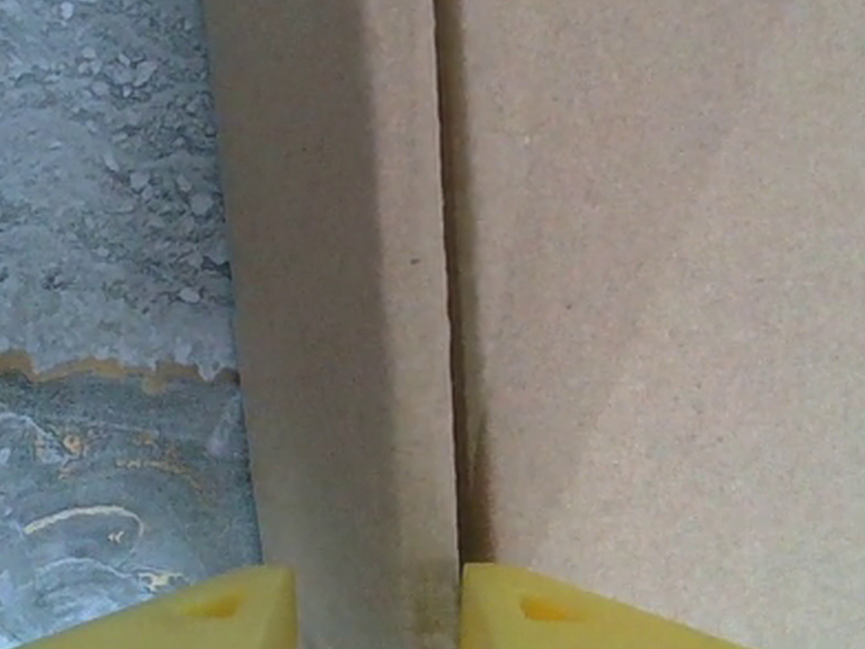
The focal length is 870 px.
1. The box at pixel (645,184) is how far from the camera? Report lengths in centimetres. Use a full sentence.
The estimated depth of the box from the camera is 10 cm.
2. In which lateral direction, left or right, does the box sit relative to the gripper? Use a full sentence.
Horizontally, the box is offset from the gripper to the right.
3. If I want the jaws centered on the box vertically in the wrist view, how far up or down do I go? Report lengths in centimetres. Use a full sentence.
The up/down offset of the box from the tool axis, in the gripper's frame, is 4 cm up.
